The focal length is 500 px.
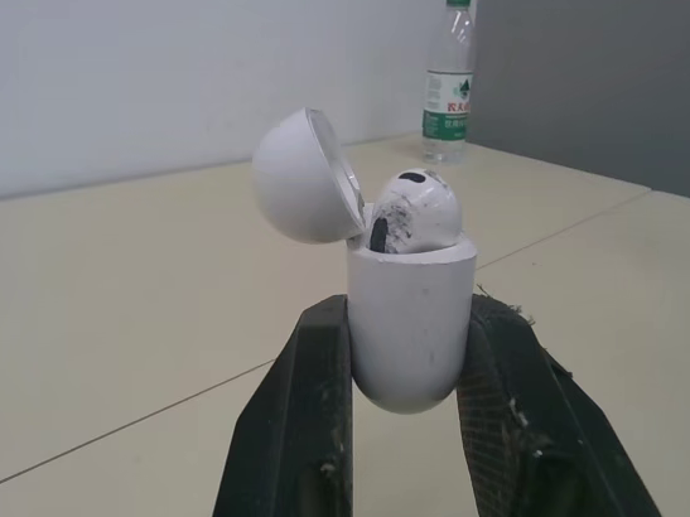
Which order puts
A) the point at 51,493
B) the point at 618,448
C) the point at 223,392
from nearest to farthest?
the point at 618,448
the point at 51,493
the point at 223,392

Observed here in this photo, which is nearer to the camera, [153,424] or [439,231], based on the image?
[439,231]

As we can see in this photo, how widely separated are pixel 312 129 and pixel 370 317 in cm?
3.0

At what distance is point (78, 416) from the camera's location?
0.815ft

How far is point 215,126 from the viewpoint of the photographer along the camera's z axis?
0.66 m

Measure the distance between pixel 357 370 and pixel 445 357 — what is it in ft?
0.05

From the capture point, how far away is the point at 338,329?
78mm

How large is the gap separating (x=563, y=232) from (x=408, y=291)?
479mm

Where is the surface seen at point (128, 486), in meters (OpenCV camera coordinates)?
(-0.094, 0.099, 0.213)

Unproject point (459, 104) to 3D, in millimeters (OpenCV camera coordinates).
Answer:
(159, -214, 683)

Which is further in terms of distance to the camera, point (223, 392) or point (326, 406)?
point (223, 392)

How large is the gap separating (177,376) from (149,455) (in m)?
0.06

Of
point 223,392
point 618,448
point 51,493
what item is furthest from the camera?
point 223,392

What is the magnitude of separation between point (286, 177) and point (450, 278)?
0.094 feet

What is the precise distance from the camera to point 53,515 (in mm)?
200

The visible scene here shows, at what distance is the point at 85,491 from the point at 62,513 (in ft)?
0.04

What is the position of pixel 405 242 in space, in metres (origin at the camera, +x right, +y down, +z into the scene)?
(0.009, -0.002, 0.074)

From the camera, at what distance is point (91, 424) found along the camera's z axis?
244 millimetres

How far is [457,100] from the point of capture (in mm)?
679

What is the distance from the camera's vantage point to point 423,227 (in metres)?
0.07

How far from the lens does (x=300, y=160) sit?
0.239 ft

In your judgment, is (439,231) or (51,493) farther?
(51,493)

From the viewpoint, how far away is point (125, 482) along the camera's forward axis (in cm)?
21.5
